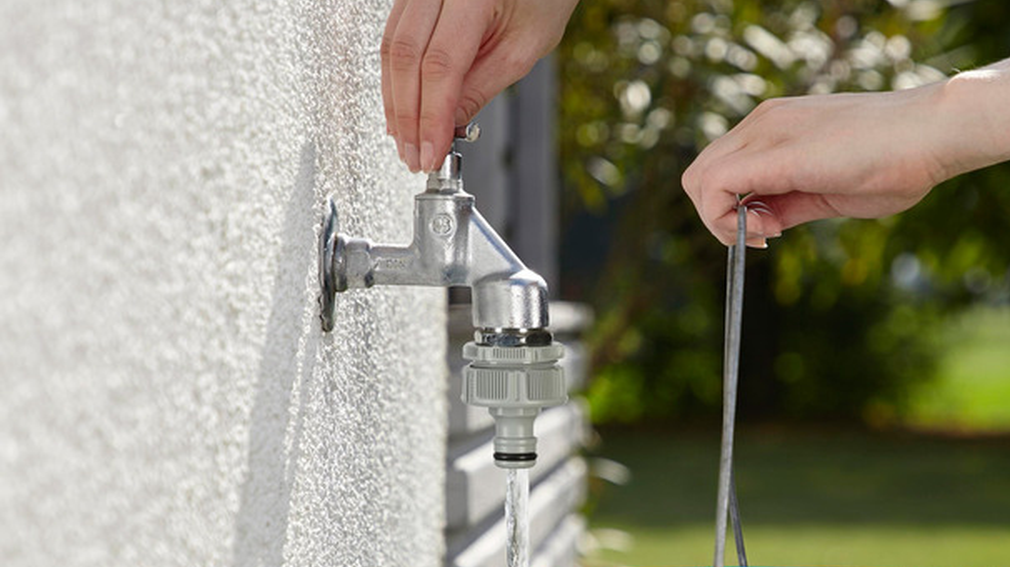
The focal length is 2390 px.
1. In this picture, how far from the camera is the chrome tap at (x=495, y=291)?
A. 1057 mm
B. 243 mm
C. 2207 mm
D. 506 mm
A
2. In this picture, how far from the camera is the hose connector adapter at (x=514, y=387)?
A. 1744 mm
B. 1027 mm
B
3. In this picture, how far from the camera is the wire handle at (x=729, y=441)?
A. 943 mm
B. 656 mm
A
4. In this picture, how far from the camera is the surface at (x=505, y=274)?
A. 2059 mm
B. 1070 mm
B
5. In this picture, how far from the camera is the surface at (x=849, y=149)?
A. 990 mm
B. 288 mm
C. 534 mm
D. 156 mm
A
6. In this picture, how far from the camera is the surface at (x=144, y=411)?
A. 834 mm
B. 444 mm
A
